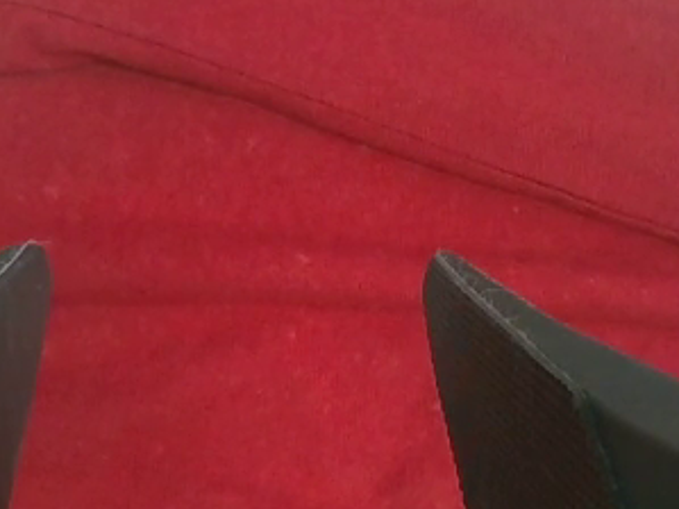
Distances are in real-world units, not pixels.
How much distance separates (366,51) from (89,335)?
113mm

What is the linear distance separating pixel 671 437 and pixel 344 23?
0.196 m

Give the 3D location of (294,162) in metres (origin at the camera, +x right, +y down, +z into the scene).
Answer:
(-0.013, -0.027, 0.259)

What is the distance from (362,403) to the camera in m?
0.274

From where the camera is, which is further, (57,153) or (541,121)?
(541,121)

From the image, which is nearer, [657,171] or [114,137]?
[114,137]

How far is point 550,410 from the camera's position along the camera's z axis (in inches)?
3.68

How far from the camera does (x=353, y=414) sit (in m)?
0.273

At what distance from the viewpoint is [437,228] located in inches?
10.77

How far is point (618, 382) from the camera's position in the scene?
9.4cm

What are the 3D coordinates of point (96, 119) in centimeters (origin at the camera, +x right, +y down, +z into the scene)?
(-6.8, -3.8, 24.1)

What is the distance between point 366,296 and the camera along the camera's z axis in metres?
0.269

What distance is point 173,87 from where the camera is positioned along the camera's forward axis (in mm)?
246

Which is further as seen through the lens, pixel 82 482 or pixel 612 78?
pixel 612 78

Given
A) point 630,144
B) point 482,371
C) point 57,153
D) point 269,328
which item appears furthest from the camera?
point 630,144

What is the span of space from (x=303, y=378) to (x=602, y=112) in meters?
0.122

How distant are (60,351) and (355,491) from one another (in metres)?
0.098

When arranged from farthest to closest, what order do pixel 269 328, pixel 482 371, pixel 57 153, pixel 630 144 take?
1. pixel 630 144
2. pixel 269 328
3. pixel 57 153
4. pixel 482 371

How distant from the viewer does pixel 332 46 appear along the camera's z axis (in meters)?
0.254

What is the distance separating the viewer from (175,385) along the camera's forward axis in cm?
25.7

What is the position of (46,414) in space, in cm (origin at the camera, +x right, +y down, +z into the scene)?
(-8.2, 4.5, 24.7)

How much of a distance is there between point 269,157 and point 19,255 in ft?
0.421

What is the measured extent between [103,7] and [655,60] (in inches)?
6.71
